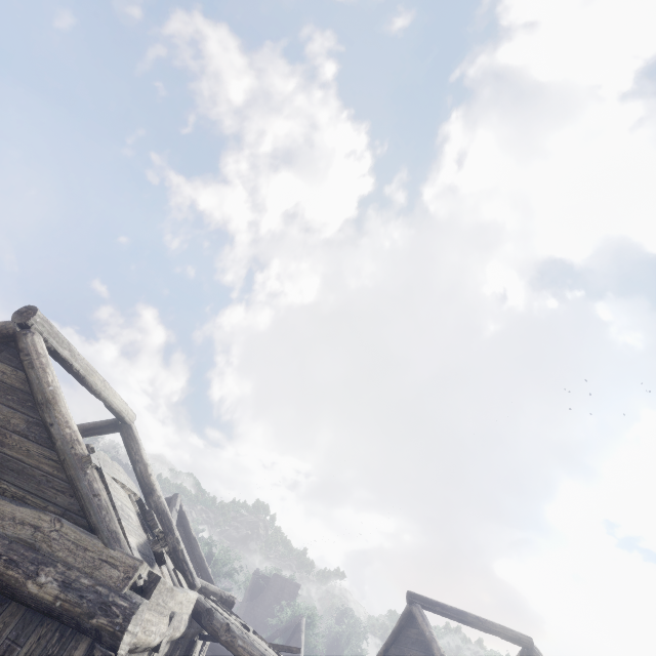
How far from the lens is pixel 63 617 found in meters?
4.05

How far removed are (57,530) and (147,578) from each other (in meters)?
1.44

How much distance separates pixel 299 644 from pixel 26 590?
100 ft

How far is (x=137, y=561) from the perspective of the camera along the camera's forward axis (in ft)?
15.3

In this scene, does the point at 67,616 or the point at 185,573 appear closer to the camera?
the point at 67,616

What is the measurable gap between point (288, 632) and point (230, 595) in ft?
111

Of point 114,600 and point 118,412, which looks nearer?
point 114,600

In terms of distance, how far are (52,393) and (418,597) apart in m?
14.9

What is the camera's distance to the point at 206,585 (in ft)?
36.8

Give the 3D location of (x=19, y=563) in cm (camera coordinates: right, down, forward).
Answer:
(-400, 306, 426)

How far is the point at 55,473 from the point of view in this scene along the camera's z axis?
5172 mm

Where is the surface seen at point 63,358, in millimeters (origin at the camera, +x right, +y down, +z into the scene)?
(-5926, 676, 7336)

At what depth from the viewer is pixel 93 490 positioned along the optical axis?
16.6 ft

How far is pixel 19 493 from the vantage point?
495 centimetres

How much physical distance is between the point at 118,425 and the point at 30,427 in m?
5.00

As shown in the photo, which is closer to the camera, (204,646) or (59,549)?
(59,549)

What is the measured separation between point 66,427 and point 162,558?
107 inches

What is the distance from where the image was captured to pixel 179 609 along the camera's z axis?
682cm

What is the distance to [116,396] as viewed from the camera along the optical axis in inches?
364

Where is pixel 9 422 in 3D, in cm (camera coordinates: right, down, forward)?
(-534, 159, 550)

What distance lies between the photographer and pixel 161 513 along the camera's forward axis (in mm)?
8836

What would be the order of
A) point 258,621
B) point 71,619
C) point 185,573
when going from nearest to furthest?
point 71,619 → point 185,573 → point 258,621

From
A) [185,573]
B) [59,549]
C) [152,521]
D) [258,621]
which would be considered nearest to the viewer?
[59,549]
